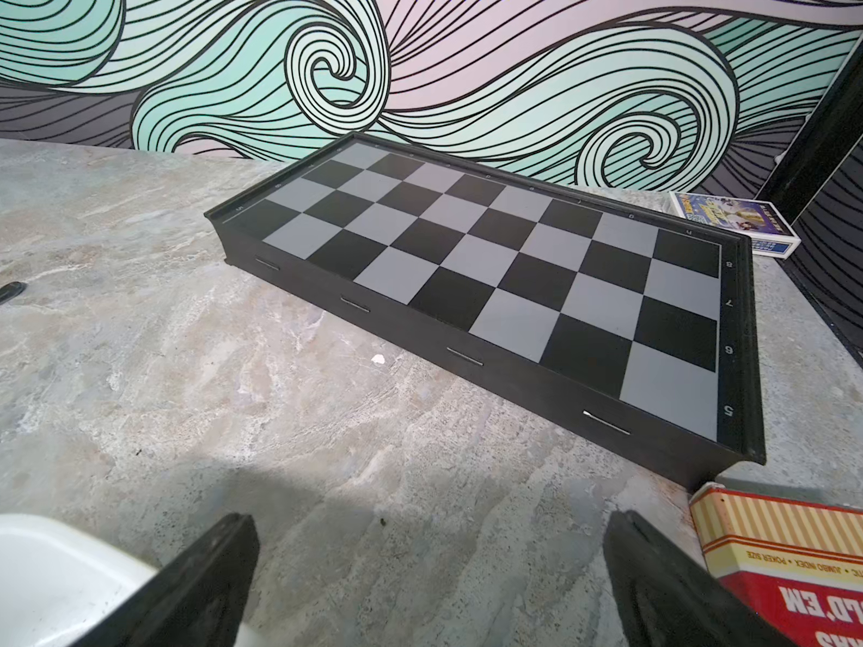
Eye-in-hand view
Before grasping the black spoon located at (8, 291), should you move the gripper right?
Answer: No
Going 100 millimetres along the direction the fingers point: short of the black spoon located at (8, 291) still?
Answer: Yes
